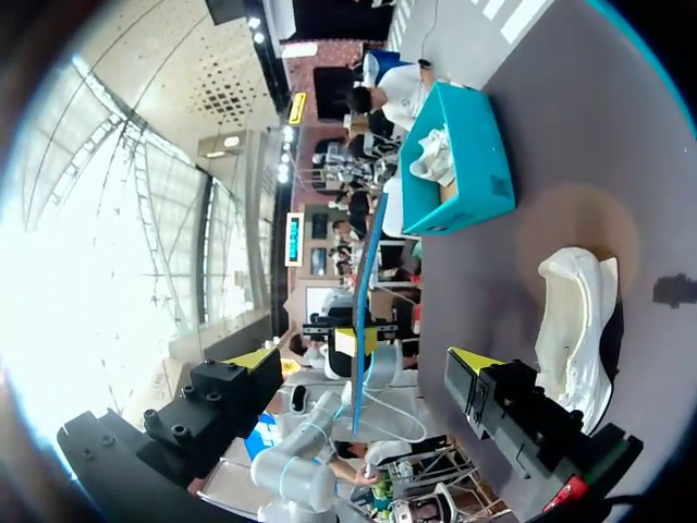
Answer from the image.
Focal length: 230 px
Query: From where the camera sits, does pixel <337, 428> lie nearer than pixel <521, 167>?
(A) No
(B) Yes
Result: (A)
Query: Tell me: pixel <321, 96> or pixel <294, 410>, which is nearer the camera?
(A) pixel <294, 410>
(B) pixel <321, 96>
Result: (A)
Query: Compute the depth difference, pixel <280, 185> minus pixel <174, 228>.
(A) 448.3 inches
(B) 87.9 inches
(C) 151.3 inches
(D) 260.4 inches
Result: (B)
Query: Compute the depth of pixel <383, 430> in camera coordinates.
(A) 63.5 inches
(B) 33.0 inches
Result: (B)
Query: If you measured straight from pixel <337, 428> to pixel <383, 430> with a ruler, what would you get?
(A) 4.9 inches
(B) 8.2 inches
Result: (B)
Query: Now find how far pixel <174, 228> is from pixel <321, 96>.
(A) 208.8 inches
(B) 457.5 inches
(C) 1002.8 inches
Result: (A)
Query: Q: distance between pixel <521, 167> and pixel <294, 410>?
(A) 48.1 inches
(B) 27.5 inches
Result: (A)
